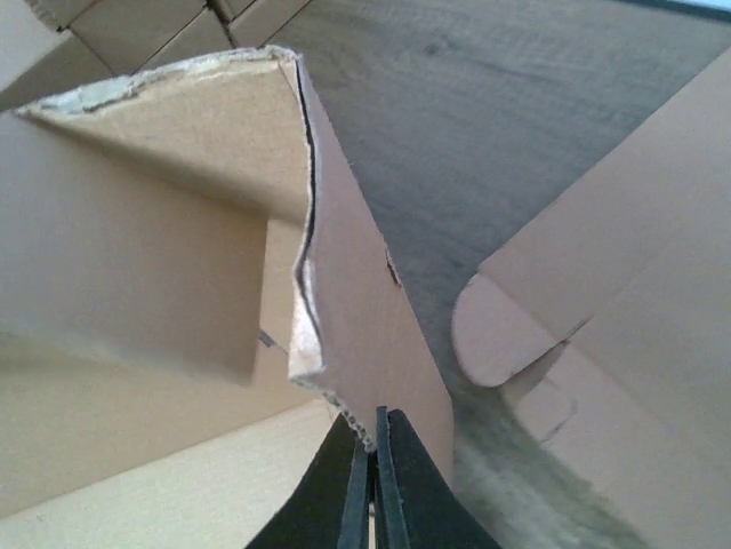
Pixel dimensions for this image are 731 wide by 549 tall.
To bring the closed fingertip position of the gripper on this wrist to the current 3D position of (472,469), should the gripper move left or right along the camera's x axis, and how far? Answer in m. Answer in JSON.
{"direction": "right", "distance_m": 0.051}

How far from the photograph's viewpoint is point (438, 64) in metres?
0.342

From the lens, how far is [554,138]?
11.18 inches

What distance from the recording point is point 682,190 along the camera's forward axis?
0.241 metres

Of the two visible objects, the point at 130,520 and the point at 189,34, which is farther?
the point at 189,34

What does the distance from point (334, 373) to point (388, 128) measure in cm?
28.4

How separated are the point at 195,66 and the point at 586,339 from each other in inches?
8.40

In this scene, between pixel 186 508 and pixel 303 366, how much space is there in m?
0.219

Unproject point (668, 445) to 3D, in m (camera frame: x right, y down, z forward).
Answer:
(0.131, 0.073, 0.189)

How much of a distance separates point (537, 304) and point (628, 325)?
0.044 metres

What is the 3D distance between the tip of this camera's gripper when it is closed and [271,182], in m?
0.060

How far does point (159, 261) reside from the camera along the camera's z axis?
0.337 feet

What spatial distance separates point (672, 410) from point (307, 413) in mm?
173

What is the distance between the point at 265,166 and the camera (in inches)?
3.79

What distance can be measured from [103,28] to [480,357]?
345 mm

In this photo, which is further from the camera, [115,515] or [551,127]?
[551,127]

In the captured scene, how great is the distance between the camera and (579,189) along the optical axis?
25.8 cm

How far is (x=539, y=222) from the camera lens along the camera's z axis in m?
0.256

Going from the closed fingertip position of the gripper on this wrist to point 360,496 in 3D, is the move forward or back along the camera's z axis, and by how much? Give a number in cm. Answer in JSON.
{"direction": "back", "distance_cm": 3.1}

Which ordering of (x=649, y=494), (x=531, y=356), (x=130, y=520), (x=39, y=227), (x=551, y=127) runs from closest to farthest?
(x=39, y=227), (x=649, y=494), (x=531, y=356), (x=130, y=520), (x=551, y=127)

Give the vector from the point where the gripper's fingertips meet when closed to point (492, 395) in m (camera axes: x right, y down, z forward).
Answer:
(0.065, 0.027, 0.132)

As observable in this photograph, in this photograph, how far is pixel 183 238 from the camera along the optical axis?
107mm

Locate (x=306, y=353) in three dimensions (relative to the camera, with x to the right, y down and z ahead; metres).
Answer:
(-0.008, 0.012, 0.067)

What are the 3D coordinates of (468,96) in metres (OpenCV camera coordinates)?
(0.076, -0.128, 0.320)

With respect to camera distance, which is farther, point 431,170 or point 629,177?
point 431,170

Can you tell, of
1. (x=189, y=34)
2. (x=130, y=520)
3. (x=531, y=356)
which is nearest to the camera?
(x=531, y=356)

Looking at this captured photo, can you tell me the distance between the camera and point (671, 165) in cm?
25.0
